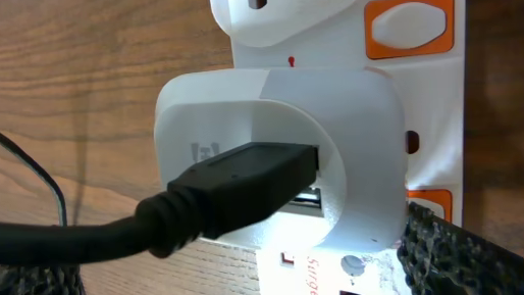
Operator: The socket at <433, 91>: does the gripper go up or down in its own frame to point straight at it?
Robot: Up.
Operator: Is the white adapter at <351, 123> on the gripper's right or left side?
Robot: Right.
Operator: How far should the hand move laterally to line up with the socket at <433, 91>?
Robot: Right 5.5 cm.
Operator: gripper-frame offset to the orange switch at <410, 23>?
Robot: Right 4.7 cm, up 6.1 cm and forward 1.6 cm.
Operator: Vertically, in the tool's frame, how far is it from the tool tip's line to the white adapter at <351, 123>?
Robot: Up 4.5 cm.
